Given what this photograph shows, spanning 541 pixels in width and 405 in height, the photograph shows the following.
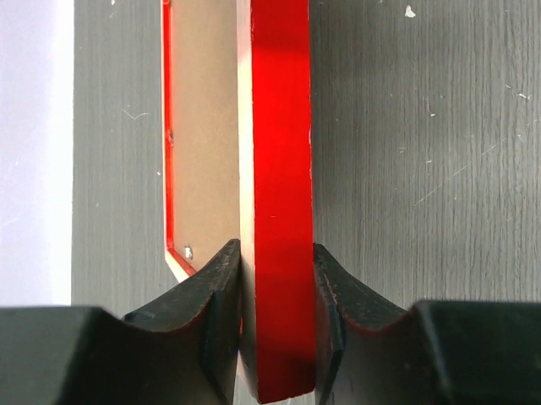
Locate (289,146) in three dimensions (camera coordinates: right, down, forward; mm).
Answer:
(6, -18, 115)

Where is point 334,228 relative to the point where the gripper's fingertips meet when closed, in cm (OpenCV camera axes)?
(5.4, 0.4, 16.6)

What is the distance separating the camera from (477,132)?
0.821ft

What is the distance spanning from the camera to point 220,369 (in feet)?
0.307

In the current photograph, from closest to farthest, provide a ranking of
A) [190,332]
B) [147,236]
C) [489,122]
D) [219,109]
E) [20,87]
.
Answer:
[190,332] → [219,109] → [489,122] → [147,236] → [20,87]

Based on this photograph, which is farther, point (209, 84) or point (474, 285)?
point (474, 285)

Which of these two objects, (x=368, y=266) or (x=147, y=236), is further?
(x=147, y=236)

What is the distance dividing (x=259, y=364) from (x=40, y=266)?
583 mm

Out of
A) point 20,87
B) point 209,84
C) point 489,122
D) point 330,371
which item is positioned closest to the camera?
point 330,371

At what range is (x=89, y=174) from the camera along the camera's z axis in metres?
0.548

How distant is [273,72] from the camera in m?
0.114

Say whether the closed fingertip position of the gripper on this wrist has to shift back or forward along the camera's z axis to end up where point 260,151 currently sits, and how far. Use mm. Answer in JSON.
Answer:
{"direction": "back", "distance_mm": 37}

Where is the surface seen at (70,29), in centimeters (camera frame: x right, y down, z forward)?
(-31.2, -27.1, 57.7)

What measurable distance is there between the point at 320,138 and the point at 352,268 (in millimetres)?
116

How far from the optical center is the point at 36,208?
0.565 meters

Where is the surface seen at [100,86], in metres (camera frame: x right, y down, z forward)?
(-0.244, -0.167, 0.530)

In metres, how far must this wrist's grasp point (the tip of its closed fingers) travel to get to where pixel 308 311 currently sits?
0.038

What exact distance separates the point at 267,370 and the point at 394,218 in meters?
0.202

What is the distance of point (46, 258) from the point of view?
57.9cm

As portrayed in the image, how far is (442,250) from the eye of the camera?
0.867 ft

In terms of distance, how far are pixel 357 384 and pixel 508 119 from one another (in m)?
0.245

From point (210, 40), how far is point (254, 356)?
0.186 m

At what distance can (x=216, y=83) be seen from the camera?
0.204 metres

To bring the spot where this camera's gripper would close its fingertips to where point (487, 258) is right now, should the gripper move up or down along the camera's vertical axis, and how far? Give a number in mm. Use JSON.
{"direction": "down", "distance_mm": 20}

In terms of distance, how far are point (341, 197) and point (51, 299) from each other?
51.9cm

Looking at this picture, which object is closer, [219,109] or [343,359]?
[343,359]

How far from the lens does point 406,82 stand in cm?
27.9
